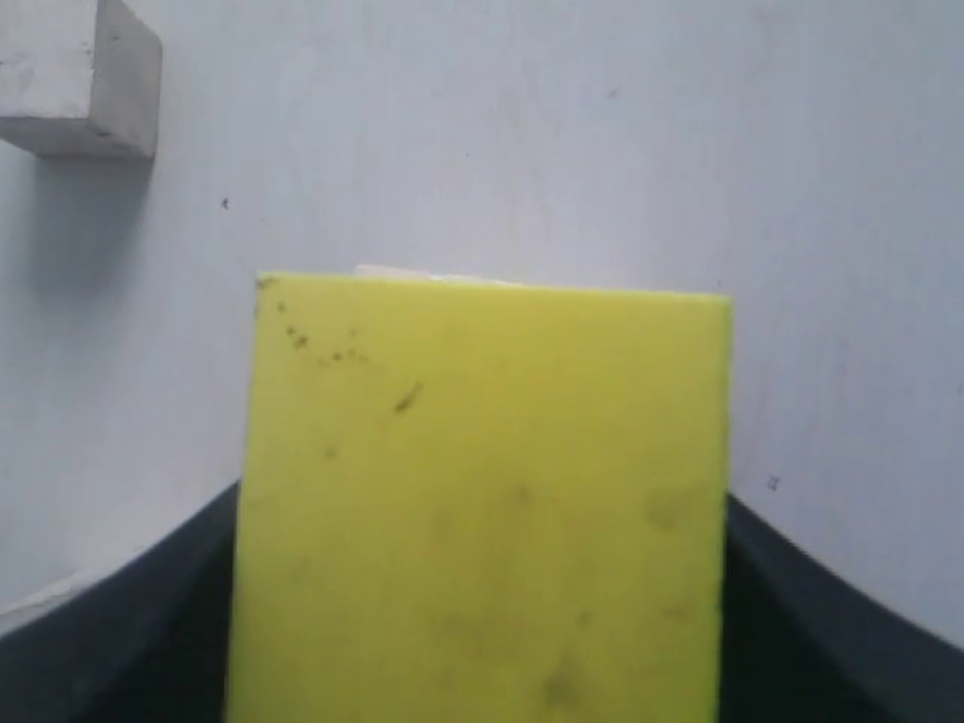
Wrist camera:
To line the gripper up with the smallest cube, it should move 11 cm left and 7 cm up.
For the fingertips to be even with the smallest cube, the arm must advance 12 cm.
